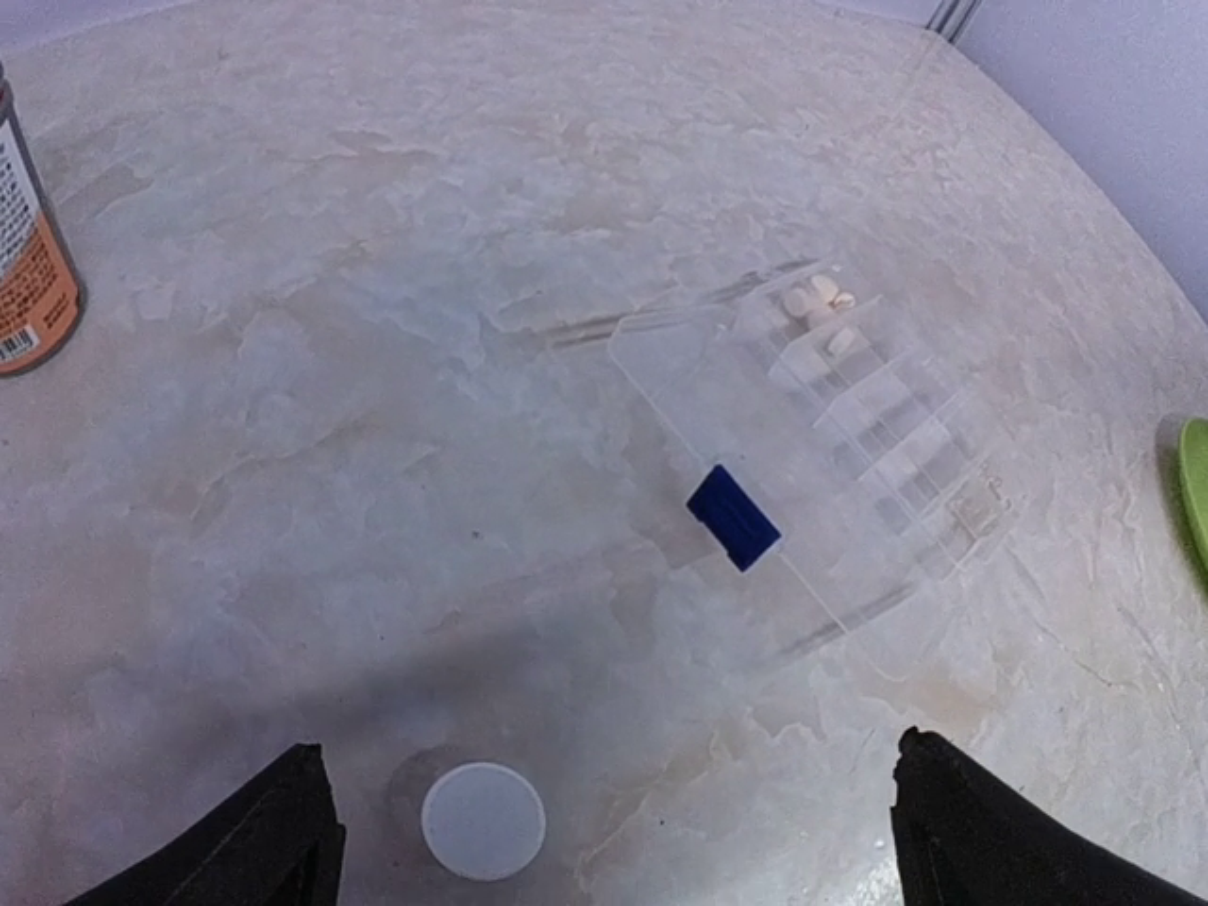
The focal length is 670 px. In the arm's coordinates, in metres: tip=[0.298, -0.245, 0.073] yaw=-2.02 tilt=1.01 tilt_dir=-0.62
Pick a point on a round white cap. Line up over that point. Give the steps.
Round white cap: pixel (484, 812)
Spot straight below the gripper: (544, 795)
Gap right in the image ≈ -0.016 m
Gap up in the image ≈ -0.004 m
Image right, in the arm's axes = (cos(yaw), sin(yaw)) = (cos(-2.02), sin(-2.02)) = (-0.434, -0.901)
Image up, in the arm's axes = (-sin(yaw), cos(yaw)) = (0.901, -0.434)
Move = gap right × image right + gap up × image up = -0.016 × (-0.434, -0.901) + (-0.004) × (0.901, -0.434) = (0.003, 0.016) m
New position = tip + move = (0.298, -0.245) + (0.003, 0.016) = (0.301, -0.229) m
Length of the move = √(0.003² + 0.016²) = 0.016 m
Lined up before the move (within 0.02 m)? 0.016 < 0.02, so yes
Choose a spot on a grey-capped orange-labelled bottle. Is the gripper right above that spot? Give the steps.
Grey-capped orange-labelled bottle: pixel (40, 282)
Spot straight below the gripper: (544, 795)
Gap right in the image ≈ -0.169 m
Gap up in the image ≈ 0.118 m
Image right, in the arm's axes = (cos(yaw), sin(yaw)) = (cos(-2.02), sin(-2.02)) = (-0.434, -0.901)
Image up, in the arm's axes = (-sin(yaw), cos(yaw)) = (0.901, -0.434)
Move = gap right × image right + gap up × image up = -0.169 × (-0.434, -0.901) + 0.118 × (0.901, -0.434) = (0.180, 0.101) m
New position = tip + move = (0.298, -0.245) + (0.180, 0.101) = (0.478, -0.144) m
Length of the move = √(0.180² + 0.101²) = 0.206 m
Lined up (within 0.02 m)? 0.206 ≥ 0.02, so no
